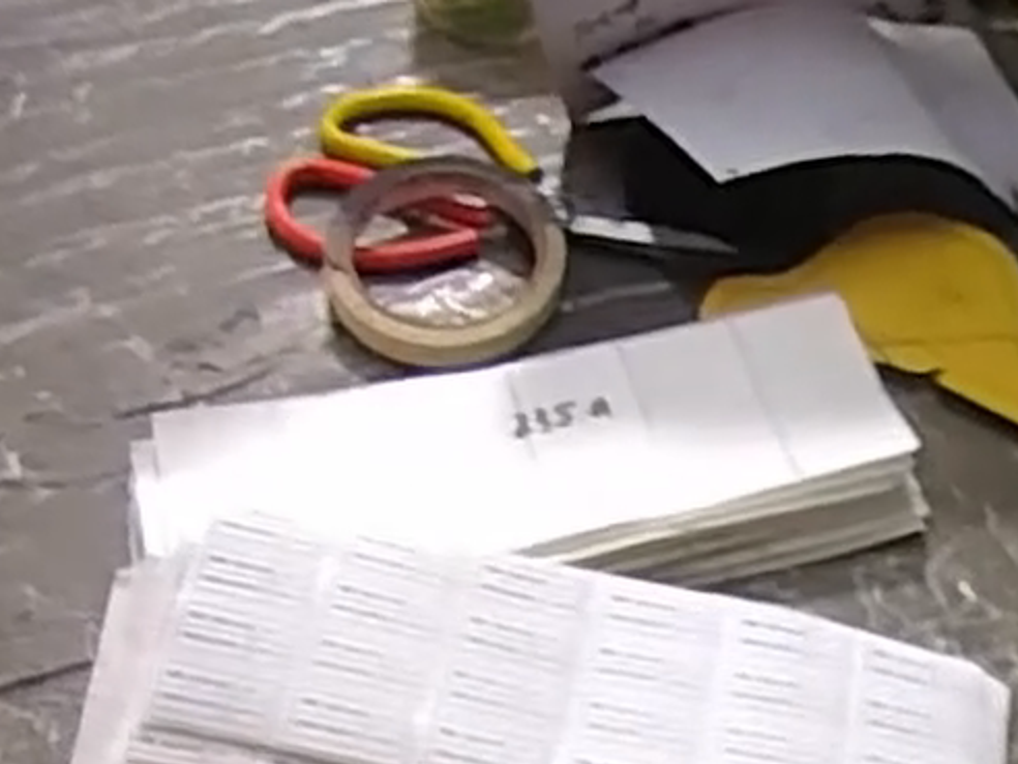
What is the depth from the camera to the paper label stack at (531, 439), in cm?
55.7
